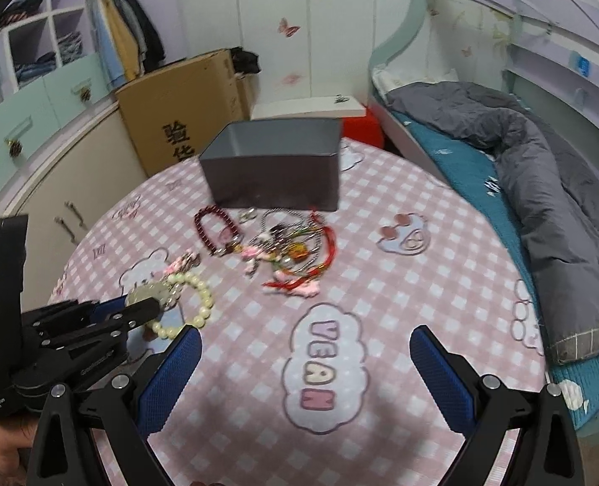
Query: In this picture, how far from the camera is point [379, 206]? Answer in meters.
Result: 0.270 m
Query: In this picture, how far from the camera is point [154, 298]? Answer in meters.
Result: 0.192 m
Query: In this picture, how far from the camera is point [239, 428]? Answer in meters.
Result: 0.140 m
Query: In this picture, how far from the camera is point [355, 448]? Answer in meters.
Result: 0.126 m
Query: In this picture, how far from the camera is point [289, 264]? Answer in meters.
Result: 0.227 m
Query: In this picture, how far from the camera is point [460, 226]? Answer in meters.
Result: 0.245 m
Query: In this picture, how far from the camera is point [126, 284]? Answer in meters.
Result: 0.230 m
